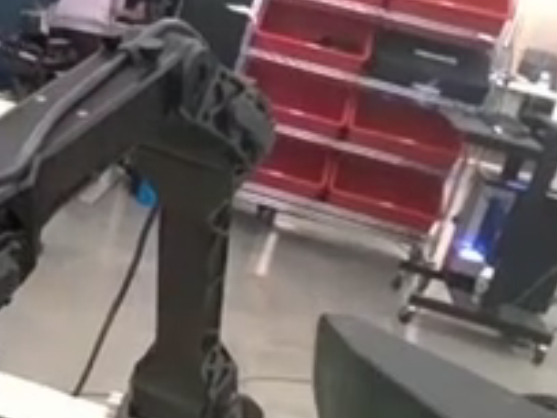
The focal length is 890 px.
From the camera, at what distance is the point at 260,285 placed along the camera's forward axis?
4060 mm

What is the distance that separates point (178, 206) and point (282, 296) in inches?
136.60

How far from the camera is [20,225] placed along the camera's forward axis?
350 mm

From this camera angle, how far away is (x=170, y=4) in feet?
14.394

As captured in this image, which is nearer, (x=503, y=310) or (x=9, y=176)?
(x=9, y=176)

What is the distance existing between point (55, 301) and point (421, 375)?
3222 millimetres

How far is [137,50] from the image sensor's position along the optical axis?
462mm

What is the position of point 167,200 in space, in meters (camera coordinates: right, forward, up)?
(-0.073, 0.577, 0.005)

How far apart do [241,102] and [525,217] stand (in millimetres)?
3668

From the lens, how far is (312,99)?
4486mm

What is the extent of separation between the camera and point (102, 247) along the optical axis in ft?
12.642

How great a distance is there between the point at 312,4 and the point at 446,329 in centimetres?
161.2

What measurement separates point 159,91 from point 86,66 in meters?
0.040

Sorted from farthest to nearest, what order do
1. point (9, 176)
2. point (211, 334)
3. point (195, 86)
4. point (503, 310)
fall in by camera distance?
point (503, 310)
point (211, 334)
point (195, 86)
point (9, 176)

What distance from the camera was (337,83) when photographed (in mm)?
4441

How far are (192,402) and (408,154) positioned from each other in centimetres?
389.8

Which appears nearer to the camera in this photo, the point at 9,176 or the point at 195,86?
the point at 9,176

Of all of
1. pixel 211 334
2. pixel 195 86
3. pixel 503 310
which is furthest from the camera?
pixel 503 310

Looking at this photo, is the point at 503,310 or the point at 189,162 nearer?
the point at 189,162

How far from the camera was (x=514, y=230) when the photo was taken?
4.060 meters

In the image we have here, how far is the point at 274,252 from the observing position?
4.572 metres

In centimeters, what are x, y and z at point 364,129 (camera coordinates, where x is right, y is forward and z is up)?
(39.1, 449.7, 38.6)

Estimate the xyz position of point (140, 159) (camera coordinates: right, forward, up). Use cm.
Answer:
(-8.8, 55.7, 3.1)
